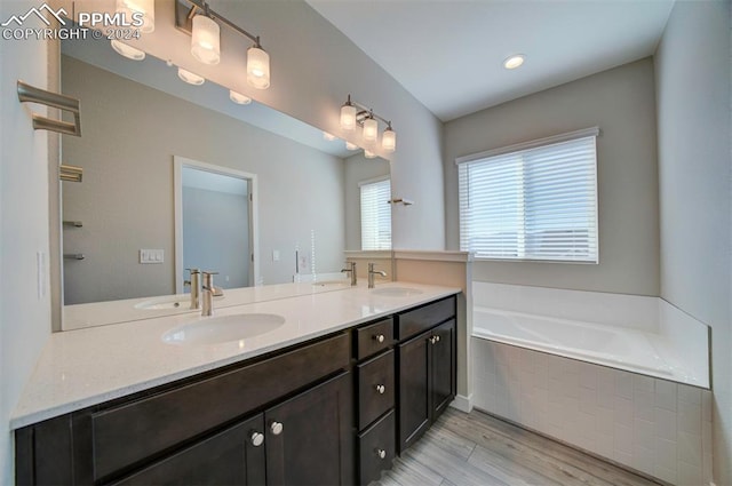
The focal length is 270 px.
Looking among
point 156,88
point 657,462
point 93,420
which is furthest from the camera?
point 657,462

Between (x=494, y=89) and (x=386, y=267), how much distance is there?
6.43 ft

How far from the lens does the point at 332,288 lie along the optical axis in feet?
5.99

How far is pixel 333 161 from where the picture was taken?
1.84 meters

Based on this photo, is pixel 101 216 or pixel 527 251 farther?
pixel 527 251

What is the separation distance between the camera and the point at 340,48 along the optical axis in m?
1.89

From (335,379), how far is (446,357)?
40.0 inches

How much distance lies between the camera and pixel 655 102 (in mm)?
2035

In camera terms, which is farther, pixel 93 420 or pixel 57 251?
pixel 57 251

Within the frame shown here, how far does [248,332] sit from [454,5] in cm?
219

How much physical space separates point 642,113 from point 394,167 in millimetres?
1986

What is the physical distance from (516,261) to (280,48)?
2624 mm

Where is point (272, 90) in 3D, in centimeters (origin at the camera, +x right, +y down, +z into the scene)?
(-52, -86, 149)

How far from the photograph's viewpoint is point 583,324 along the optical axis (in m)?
2.26

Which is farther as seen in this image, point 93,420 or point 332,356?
point 332,356

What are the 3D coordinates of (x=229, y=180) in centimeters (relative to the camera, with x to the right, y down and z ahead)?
(-67, -31, 130)

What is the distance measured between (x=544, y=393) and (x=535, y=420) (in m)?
0.18

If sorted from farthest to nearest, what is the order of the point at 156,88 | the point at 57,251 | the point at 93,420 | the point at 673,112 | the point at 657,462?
the point at 673,112, the point at 657,462, the point at 156,88, the point at 57,251, the point at 93,420

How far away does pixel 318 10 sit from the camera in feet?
5.61

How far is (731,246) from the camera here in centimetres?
112

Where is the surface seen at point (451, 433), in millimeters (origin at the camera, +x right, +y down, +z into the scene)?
(538, 1207, 1678)

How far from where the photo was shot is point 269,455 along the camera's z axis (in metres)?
0.81

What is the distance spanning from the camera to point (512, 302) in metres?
2.65
